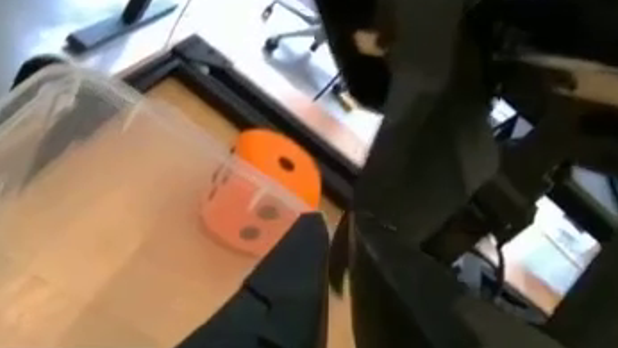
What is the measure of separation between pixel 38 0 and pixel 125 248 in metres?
2.099

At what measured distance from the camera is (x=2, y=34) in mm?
1919

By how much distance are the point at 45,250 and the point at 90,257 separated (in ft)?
0.107

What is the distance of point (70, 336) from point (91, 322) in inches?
0.74

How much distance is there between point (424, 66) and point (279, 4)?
10.543 feet

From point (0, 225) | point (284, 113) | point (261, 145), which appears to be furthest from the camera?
point (284, 113)

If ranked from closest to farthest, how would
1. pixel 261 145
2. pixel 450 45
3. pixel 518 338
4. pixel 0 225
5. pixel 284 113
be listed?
pixel 518 338, pixel 450 45, pixel 0 225, pixel 261 145, pixel 284 113

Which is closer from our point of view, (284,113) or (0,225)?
(0,225)

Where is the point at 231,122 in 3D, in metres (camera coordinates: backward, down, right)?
(-0.656, -0.060, -0.089)

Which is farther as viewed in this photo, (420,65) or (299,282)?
(420,65)

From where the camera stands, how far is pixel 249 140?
541 millimetres

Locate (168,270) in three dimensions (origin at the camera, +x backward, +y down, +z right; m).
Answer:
(-0.460, 0.076, -0.112)

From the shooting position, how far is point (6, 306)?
359 millimetres

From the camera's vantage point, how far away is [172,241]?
481 mm

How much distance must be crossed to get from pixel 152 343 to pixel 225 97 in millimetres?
325

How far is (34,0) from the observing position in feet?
7.121

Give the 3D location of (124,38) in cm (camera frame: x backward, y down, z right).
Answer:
(-231.6, -56.0, -76.3)

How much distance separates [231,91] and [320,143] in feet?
0.421

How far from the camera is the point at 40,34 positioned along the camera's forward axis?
2045mm

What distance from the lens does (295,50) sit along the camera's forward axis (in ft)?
10.054

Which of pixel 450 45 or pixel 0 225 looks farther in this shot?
pixel 0 225

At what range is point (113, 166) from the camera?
48.1cm

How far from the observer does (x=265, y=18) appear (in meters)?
3.141
